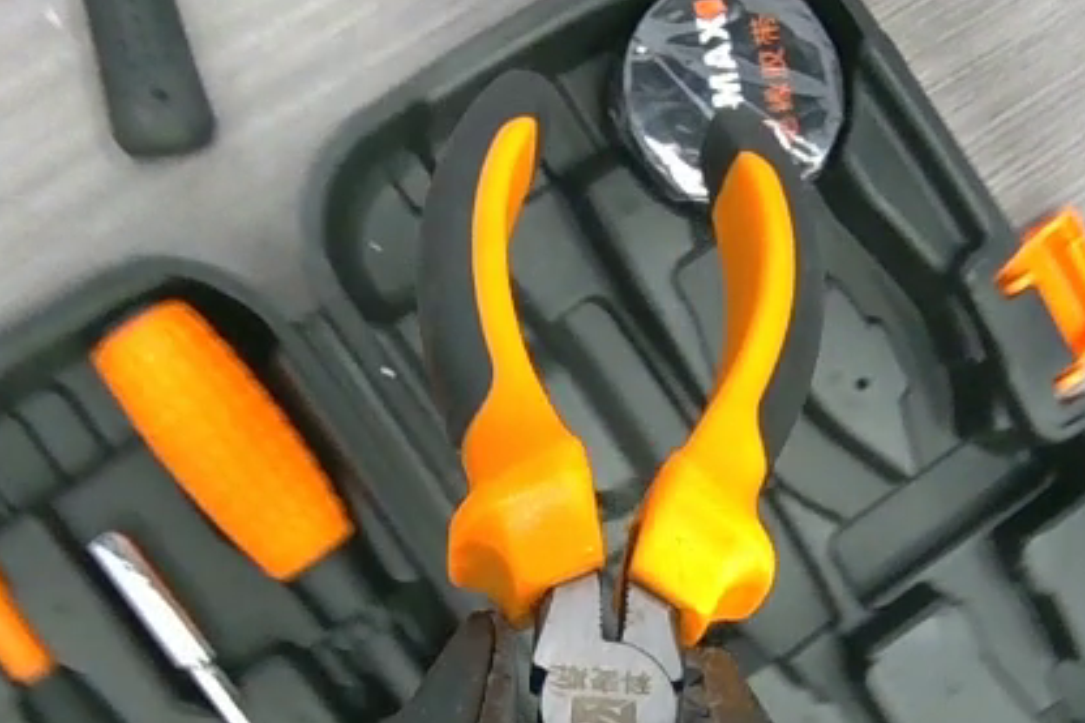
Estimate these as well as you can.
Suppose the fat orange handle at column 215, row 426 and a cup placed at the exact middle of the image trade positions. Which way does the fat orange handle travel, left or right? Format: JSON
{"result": "right"}

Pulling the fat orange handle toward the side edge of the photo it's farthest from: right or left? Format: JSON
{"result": "right"}

